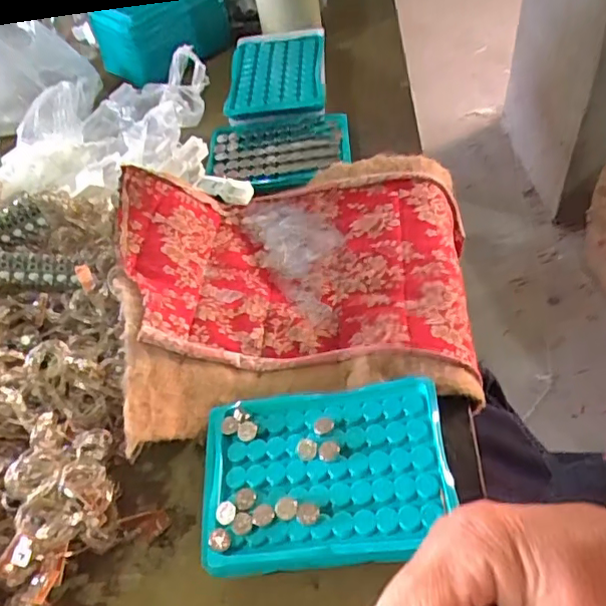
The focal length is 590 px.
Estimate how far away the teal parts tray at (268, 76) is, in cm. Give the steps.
Endpoints: (230, 75), (325, 75)
Physical span ≈ 9.9 cm
Apparent span = 325 − 230 = 95 px
Depth = focal length × physical span / apparent span = 590 × 9.9 / 95 = 61.5 cm
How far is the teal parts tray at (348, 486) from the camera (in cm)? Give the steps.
Endpoints: (202, 491), (456, 491)
Physical span ≈ 14.1 cm
Apparent span = 456 − 202 = 254 px
Depth = focal length × physical span / apparent span = 590 × 14.1 / 254 = 32.8 cm
